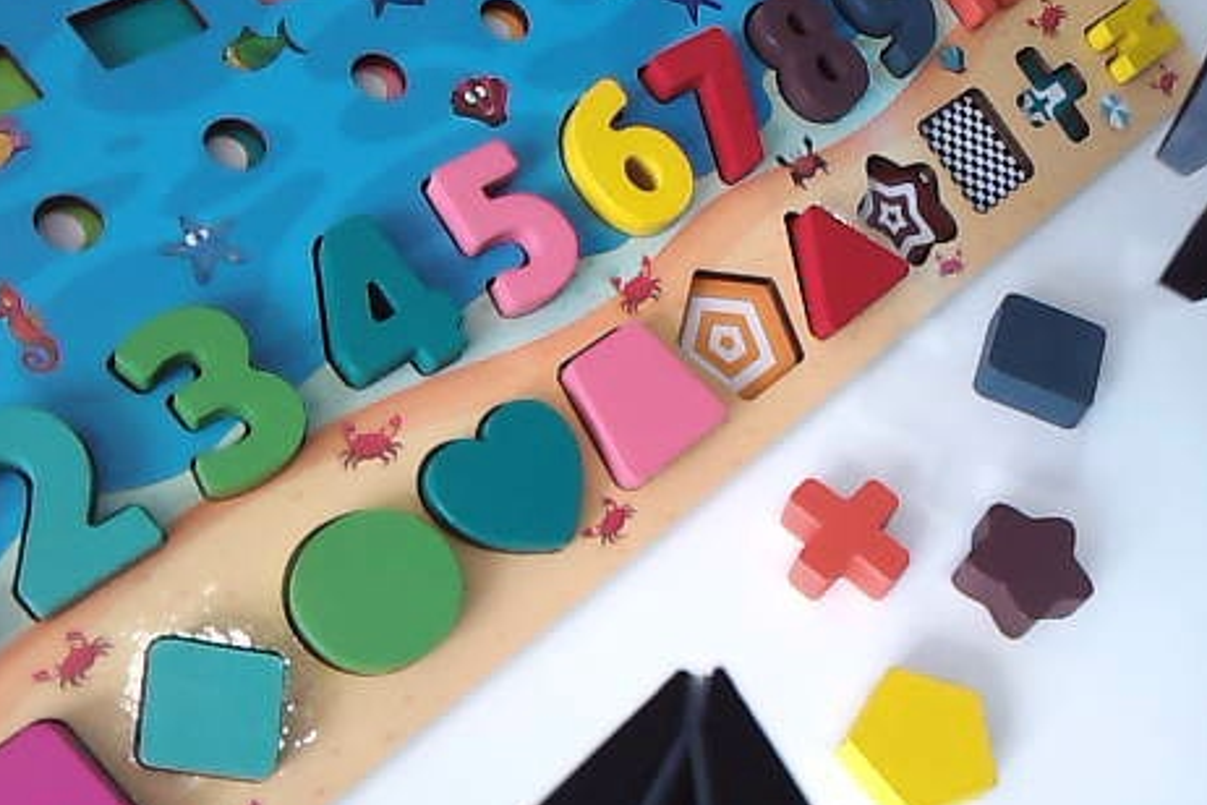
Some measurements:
Tell me the width of the star cutout located at (1022,573) in the real world. Round it.
Answer:
3 cm
How much distance separates the camera from the board located at (333,129)? Round it.
Answer:
26 cm
For this image, determine the depth of the star cutout located at (1022,573). Round it.
Answer:
29 cm
